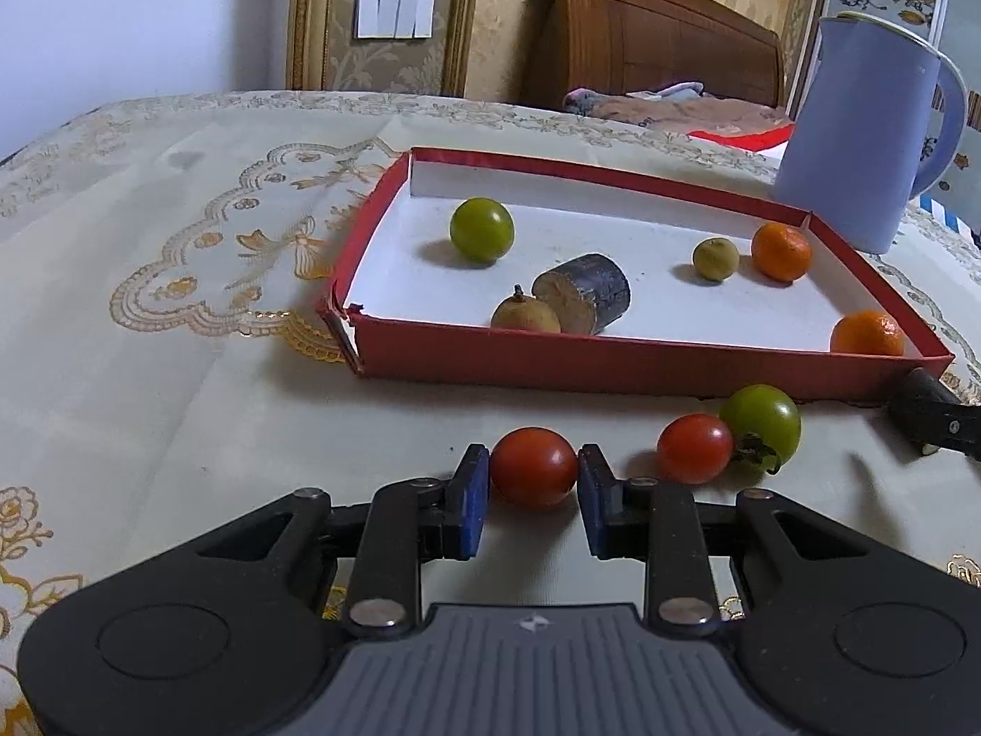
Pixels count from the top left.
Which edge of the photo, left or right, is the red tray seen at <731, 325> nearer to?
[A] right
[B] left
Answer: A
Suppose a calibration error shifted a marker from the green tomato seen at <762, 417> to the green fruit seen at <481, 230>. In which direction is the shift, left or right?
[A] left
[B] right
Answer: A
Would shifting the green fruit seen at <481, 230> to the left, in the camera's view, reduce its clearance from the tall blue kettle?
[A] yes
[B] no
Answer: B
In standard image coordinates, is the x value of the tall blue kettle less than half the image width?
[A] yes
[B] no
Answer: B
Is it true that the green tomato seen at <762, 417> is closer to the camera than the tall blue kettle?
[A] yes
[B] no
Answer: A
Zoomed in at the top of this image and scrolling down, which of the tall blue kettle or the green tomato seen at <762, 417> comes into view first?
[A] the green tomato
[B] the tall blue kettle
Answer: B
